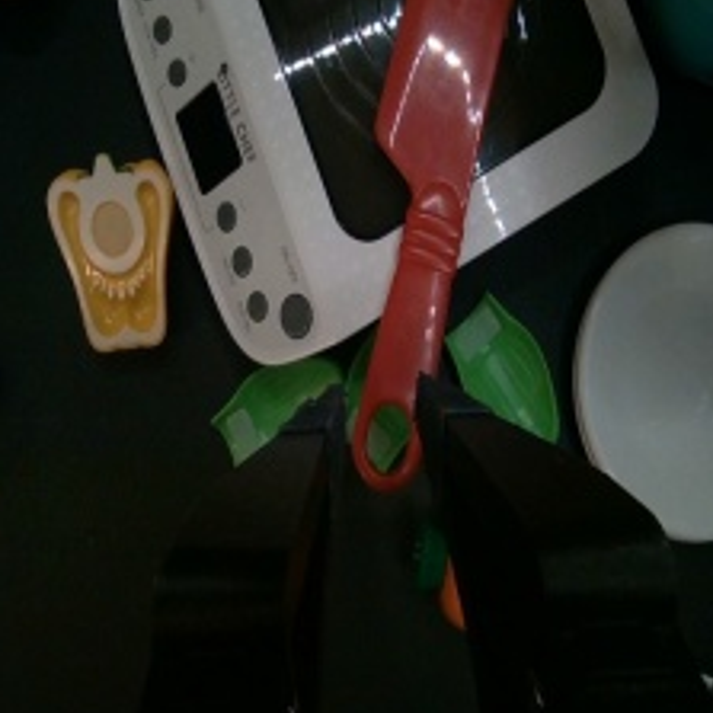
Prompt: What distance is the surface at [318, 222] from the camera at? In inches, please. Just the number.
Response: 7.6

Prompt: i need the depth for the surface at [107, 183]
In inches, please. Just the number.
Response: 8.0

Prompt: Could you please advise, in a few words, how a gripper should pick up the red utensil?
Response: Grip it by the handle.

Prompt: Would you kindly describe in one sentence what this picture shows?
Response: A dark gripper reaches towards a red utensil lying across a white toy cooktop, with green leaf-like pieces, a yellow toy pepper half and a round white dish around it on a dark surface.

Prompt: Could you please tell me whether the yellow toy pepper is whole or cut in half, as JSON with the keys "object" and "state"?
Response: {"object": "yellow toy pepper", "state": "cut in half"}

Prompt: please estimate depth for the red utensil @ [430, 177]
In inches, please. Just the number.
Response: 7.4

